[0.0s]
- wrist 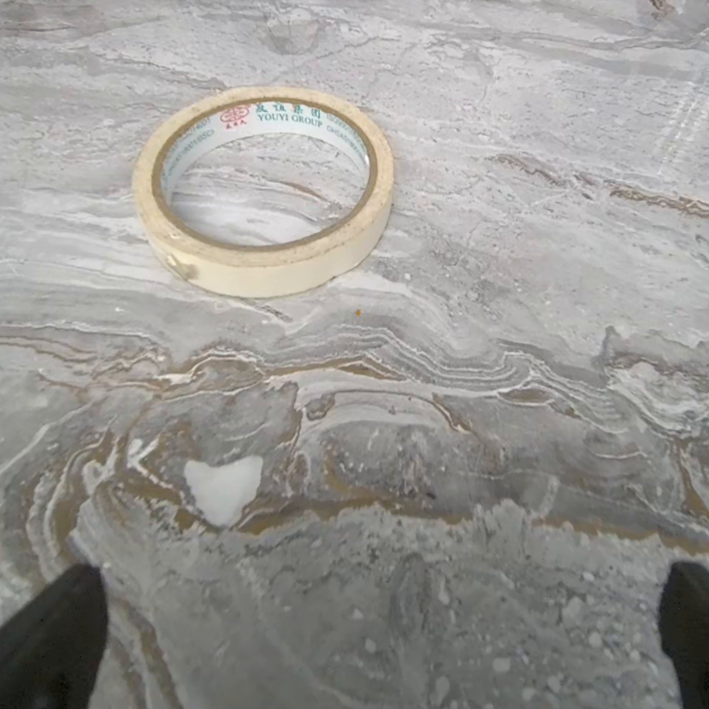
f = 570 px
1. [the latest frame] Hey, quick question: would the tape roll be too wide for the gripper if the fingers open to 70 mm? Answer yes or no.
Yes
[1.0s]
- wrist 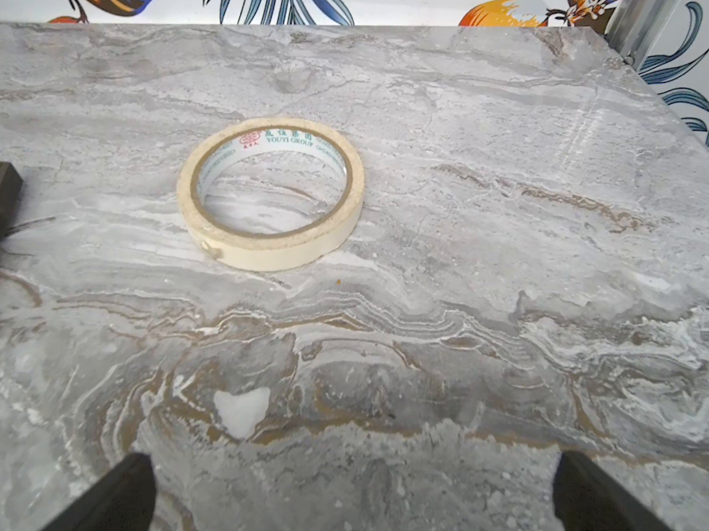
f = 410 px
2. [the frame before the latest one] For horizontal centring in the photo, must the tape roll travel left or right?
right
